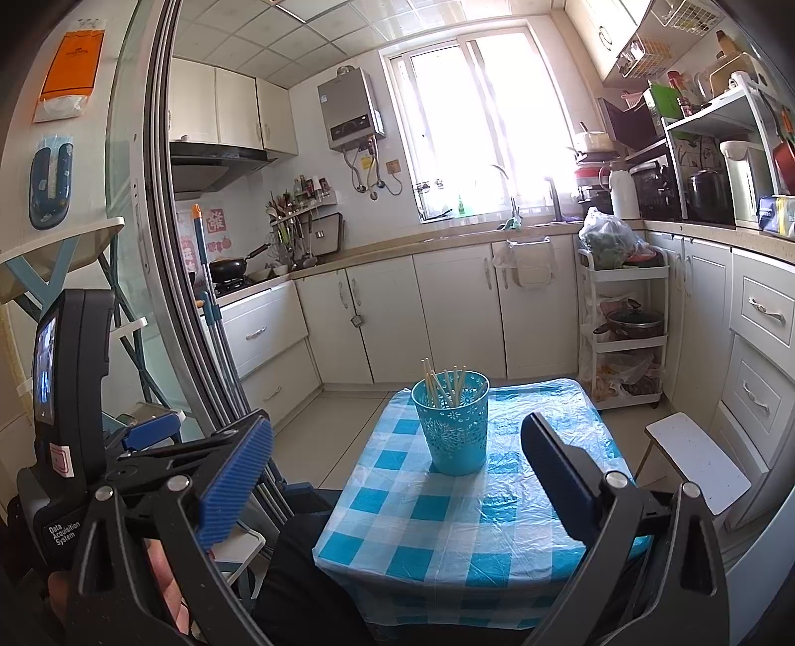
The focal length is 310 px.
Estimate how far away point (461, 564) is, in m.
0.32
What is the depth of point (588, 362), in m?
1.07
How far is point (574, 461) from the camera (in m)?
0.08
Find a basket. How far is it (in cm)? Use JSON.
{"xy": [453, 431], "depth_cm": 45.5}
